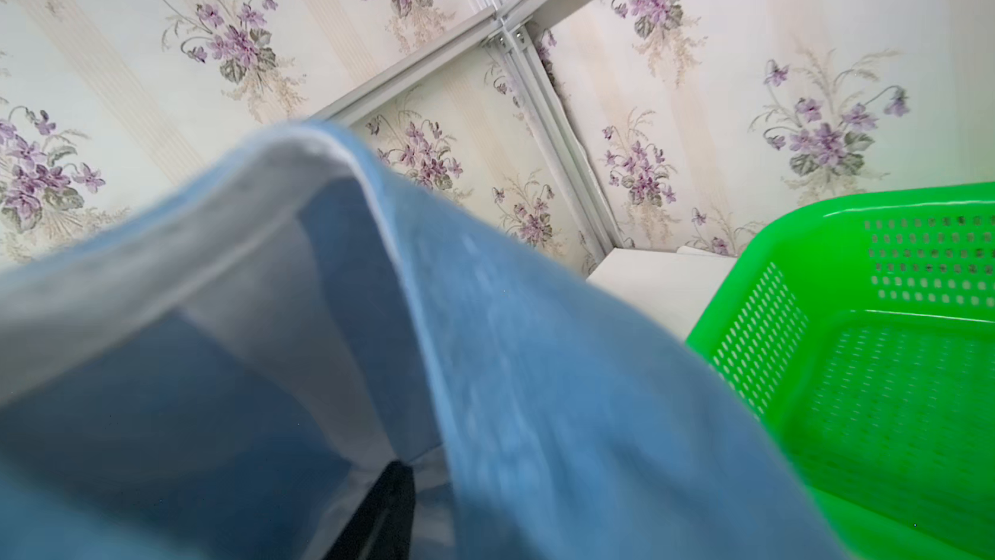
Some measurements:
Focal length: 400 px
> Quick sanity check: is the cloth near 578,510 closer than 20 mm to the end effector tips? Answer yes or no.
No
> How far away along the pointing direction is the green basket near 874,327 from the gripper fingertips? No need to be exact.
About 22 cm
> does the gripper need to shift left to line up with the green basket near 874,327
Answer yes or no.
No
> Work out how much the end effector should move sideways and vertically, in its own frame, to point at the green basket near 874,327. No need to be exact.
Right by 33 cm / down by 12 cm
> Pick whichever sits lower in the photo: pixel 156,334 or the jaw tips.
The jaw tips
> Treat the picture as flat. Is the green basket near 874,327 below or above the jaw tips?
Above
